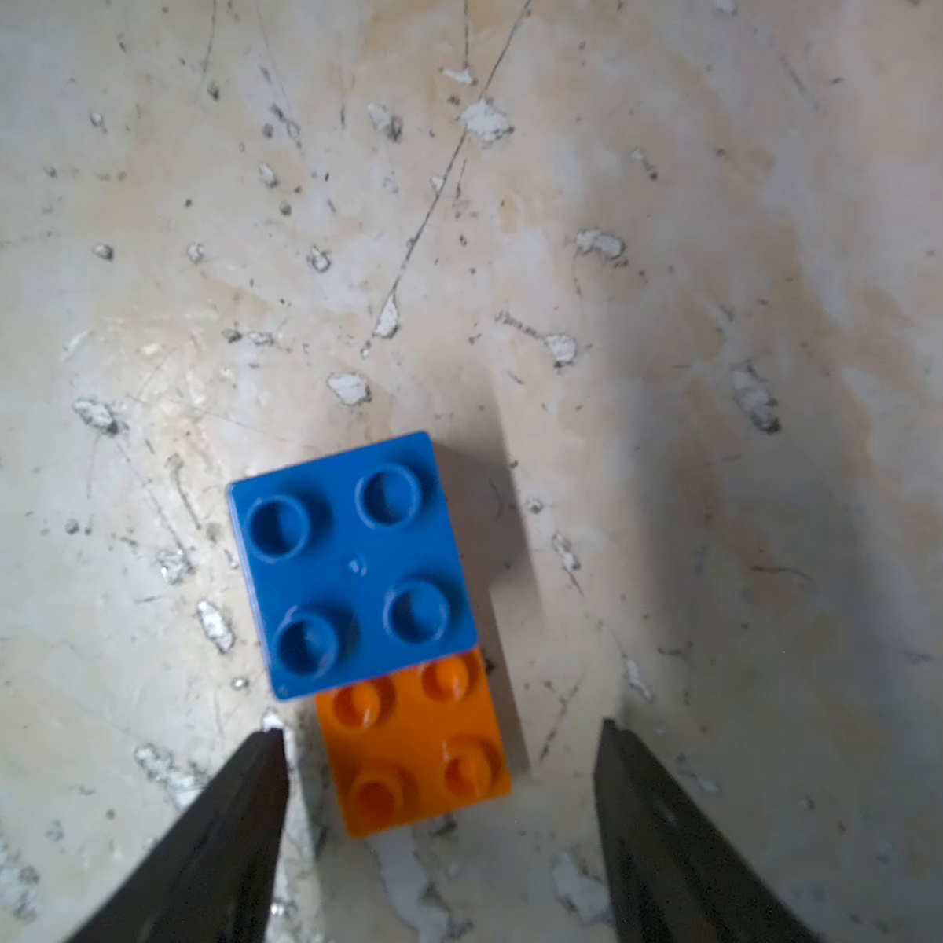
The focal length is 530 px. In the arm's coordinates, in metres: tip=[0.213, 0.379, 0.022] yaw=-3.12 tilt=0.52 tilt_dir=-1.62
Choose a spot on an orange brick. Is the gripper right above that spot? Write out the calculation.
Orange brick: pixel (418, 751)
Spot straight below the gripper: (422, 763)
Error right in the image ≈ -0.001 m
Error up in the image ≈ 0.003 m
Image right, in the arm's axes = (cos(yaw), sin(yaw)) = (cos(-3.12), sin(-3.12)) = (-1.000, -0.022)
Image up, in the arm's axes = (-sin(yaw), cos(yaw)) = (0.022, -1.000)
Move = error right × image right + error up × image up = -0.001 × (-1.000, -0.022) + 0.003 × (0.022, -1.000) = (0.001, -0.003) m
Target = tip + move = (0.213, 0.379) + (0.001, -0.003) = (0.214, 0.376) m
Distance to move = √(0.001² + (-0.003)²) = 0.003 m
Lined up (within 0.02 m)? 0.003 < 0.02, so yes
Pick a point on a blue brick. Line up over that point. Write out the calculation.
Blue brick: pixel (353, 563)
Spot straight below the gripper: (422, 763)
Error right in the image ≈ -0.011 m
Error up in the image ≈ 0.034 m
Image right, in the arm's axes = (cos(yaw), sin(yaw)) = (cos(-3.12), sin(-3.12)) = (-1.000, -0.022)
Image up, in the arm's axes = (-sin(yaw), cos(yaw)) = (0.022, -1.000)
Move = error right × image right + error up × image up = -0.011 × (-1.000, -0.022) + 0.034 × (0.022, -1.000) = (0.012, -0.034) m
Target = tip + move = (0.213, 0.379) + (0.012, -0.034) = (0.225, 0.345) m
Distance to move = √(0.012² + (-0.034)²) = 0.036 m
Already lined up (within 0.02 m)? 0.036 ≥ 0.02, so no
